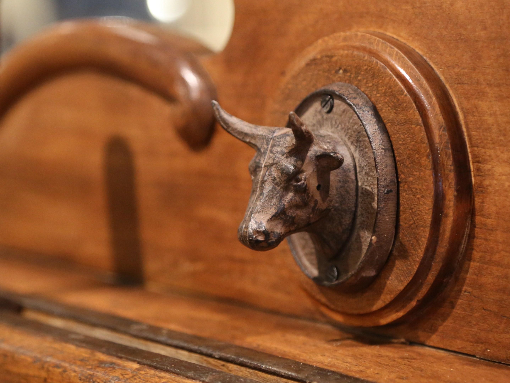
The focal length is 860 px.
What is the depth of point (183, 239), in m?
0.440
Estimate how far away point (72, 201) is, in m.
0.488
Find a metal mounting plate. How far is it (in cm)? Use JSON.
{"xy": [369, 191], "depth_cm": 34.3}
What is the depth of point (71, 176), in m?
0.489
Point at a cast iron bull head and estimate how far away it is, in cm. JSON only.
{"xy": [295, 184], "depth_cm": 32.7}
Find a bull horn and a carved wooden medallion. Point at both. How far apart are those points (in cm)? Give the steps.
Bull horn: pixel (244, 128), depth ≈ 34.6 cm
Carved wooden medallion: pixel (416, 169), depth ≈ 33.4 cm
Offset in the image plane ≈ 7.0 cm
Depth offset = 34.6 − 33.4 = 1.2 cm
Straight-line distance = √(offset in the image plane² + depth offset²) = √(7.0² + 1.2²) = 7.1 cm
